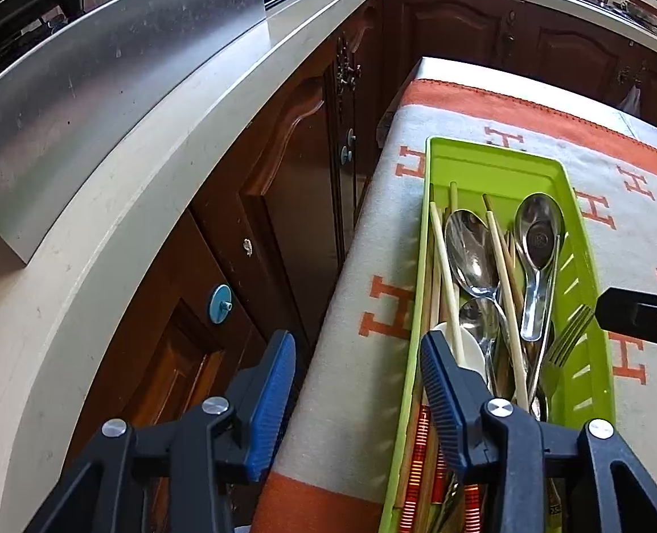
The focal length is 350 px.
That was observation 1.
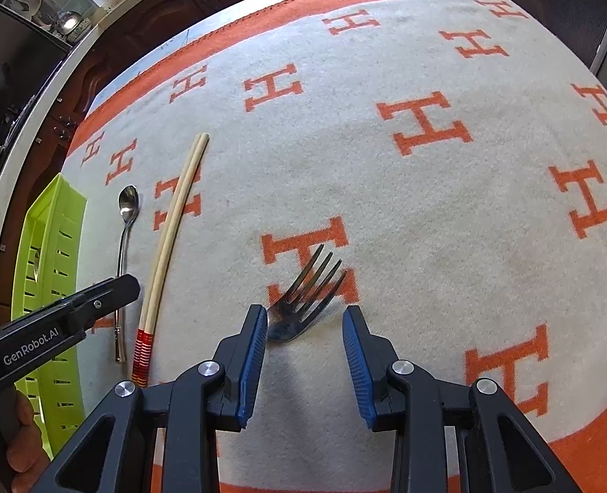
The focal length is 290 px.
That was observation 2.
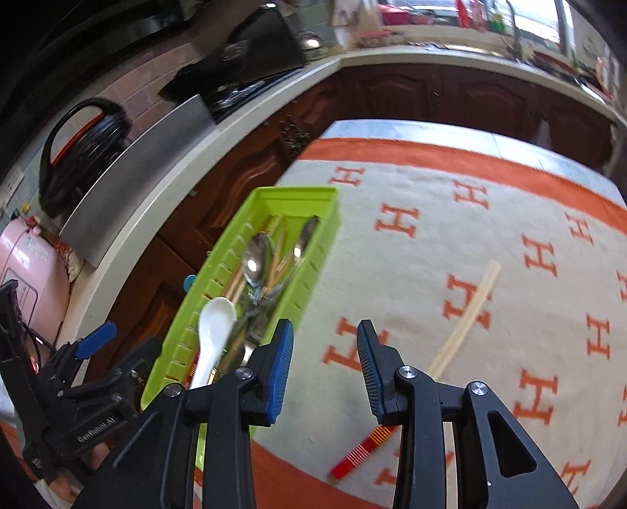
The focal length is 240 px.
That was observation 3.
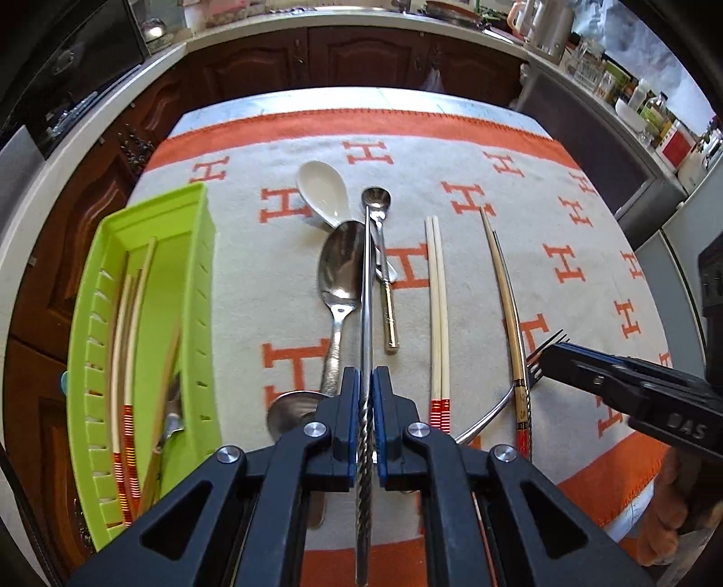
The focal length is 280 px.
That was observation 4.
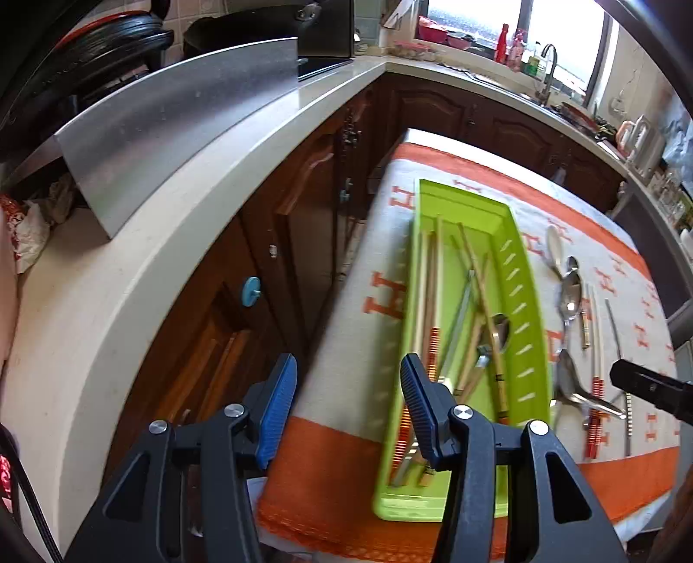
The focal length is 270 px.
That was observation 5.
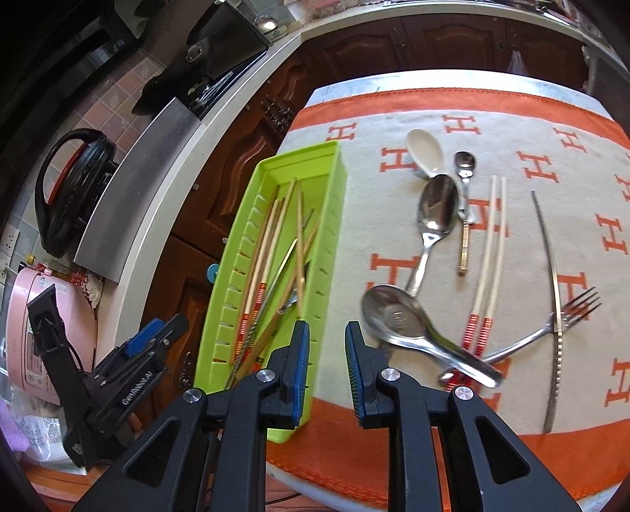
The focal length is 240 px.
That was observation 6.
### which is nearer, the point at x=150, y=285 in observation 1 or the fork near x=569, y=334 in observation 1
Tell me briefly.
The closer one is the fork near x=569, y=334 in observation 1.

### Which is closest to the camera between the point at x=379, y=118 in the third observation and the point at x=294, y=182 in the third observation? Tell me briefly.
the point at x=294, y=182 in the third observation

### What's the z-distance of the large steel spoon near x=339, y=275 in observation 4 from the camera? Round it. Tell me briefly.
Approximately 0.18 m.

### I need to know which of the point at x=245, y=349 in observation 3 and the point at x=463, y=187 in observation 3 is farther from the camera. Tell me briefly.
Looks like the point at x=463, y=187 in observation 3.

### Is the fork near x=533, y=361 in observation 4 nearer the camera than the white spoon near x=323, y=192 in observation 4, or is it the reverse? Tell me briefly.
I'd say the fork.

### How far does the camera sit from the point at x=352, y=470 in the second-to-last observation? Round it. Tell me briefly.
0.15 m, roughly.

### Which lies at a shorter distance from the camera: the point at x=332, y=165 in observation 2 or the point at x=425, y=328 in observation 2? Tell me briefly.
Pretty sure it's the point at x=425, y=328 in observation 2.

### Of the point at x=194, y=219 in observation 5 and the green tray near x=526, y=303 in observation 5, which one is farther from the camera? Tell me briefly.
The more distant is the green tray near x=526, y=303 in observation 5.

